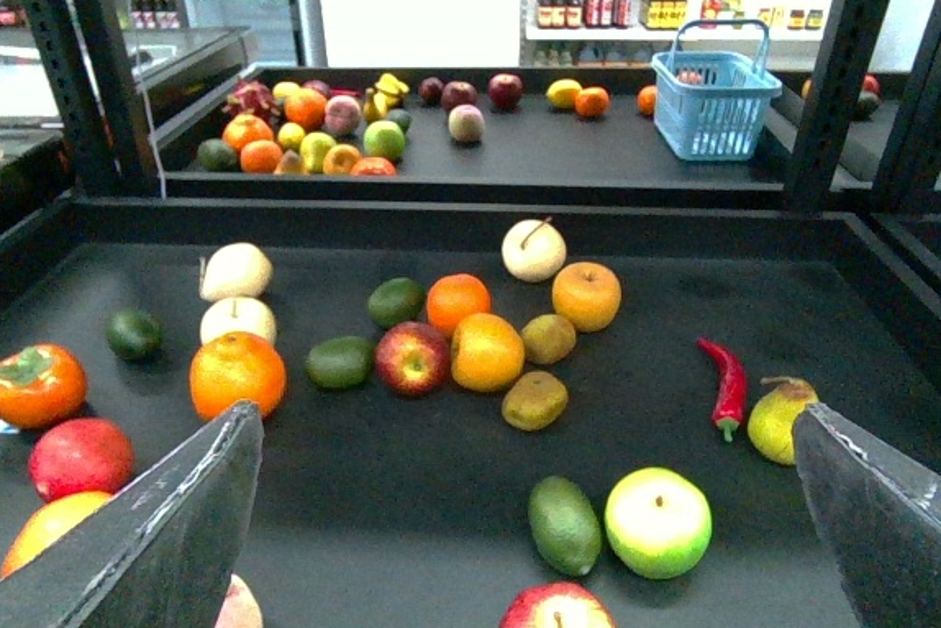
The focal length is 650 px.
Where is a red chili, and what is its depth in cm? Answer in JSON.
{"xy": [723, 386], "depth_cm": 69.8}
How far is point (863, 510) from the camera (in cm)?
8.4
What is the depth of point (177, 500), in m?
0.076
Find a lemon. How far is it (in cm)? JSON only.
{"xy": [564, 92], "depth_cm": 172.2}
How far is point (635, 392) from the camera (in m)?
0.726
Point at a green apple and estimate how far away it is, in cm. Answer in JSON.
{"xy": [658, 523], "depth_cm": 50.7}
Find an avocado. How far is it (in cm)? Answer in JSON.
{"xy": [564, 523], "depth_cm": 52.4}
